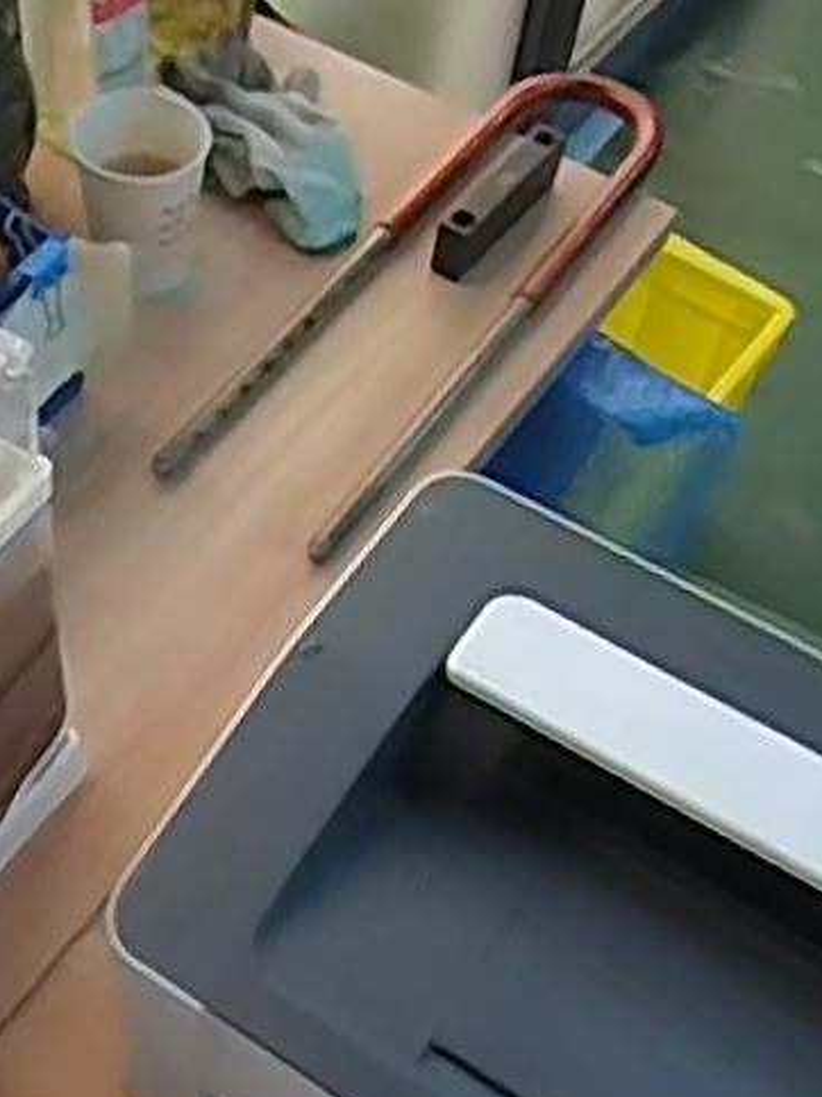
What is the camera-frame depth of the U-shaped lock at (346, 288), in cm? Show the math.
Opposite edges: (572, 71), (173, 479)
Actual size parallel to the image plane ≈ 31.8 cm
Size in pixels = √((572 - 173)² + (479 - 71)²) = 571 px
Focal length ≈ 1460 px
Depth = focal length × actual size / size in pixels = 1460 × 31.8 / 571 = 81.3 cm
